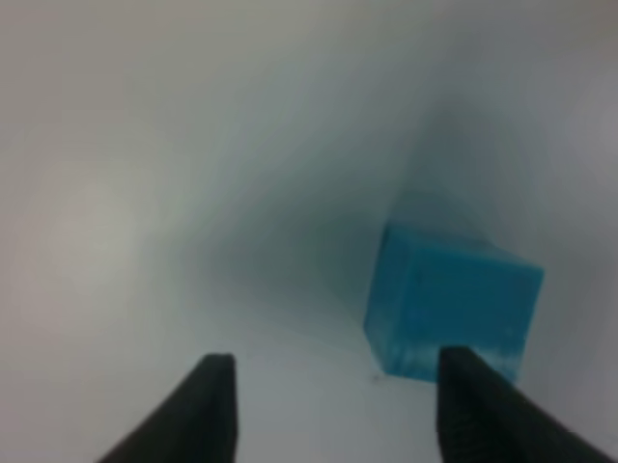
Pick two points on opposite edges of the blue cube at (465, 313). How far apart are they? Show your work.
Actual size ≈ 5.3 cm
Opposite edges: (371, 294), (528, 327)
Apparent size = √((528 - 371)² + (327 - 294)²) = 160 px
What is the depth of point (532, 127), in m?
0.208
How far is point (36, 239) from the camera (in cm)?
19.8
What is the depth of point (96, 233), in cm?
20.0
